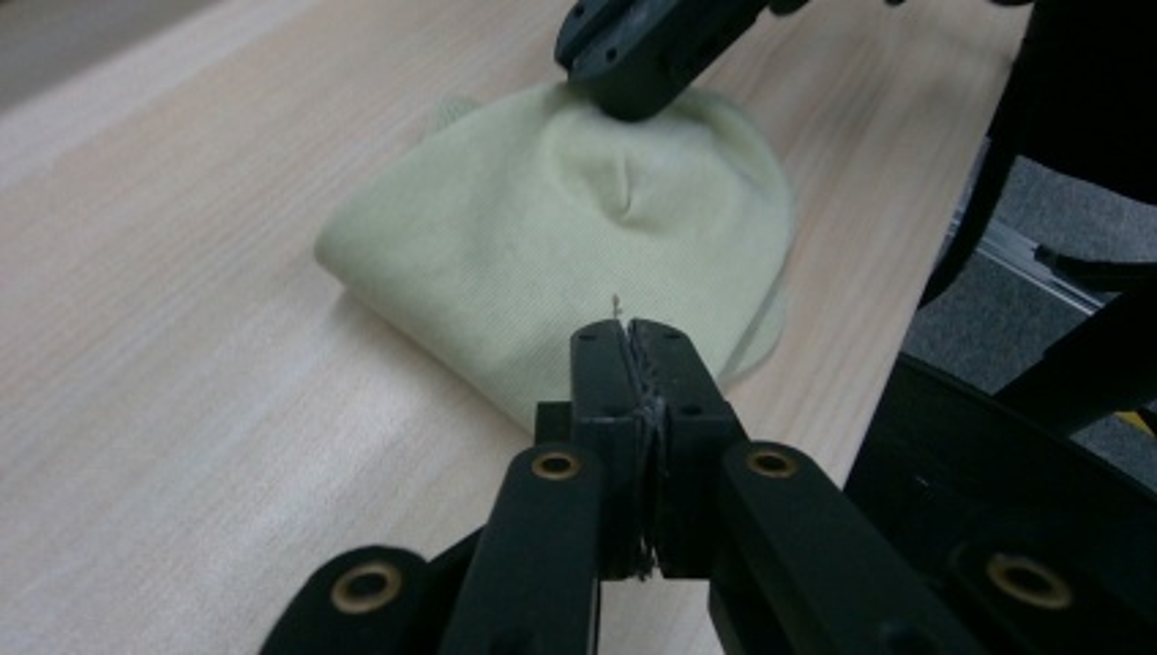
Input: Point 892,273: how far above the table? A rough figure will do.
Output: around 0 cm
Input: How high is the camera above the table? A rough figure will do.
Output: around 13 cm
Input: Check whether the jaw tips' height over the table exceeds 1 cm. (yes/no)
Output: yes
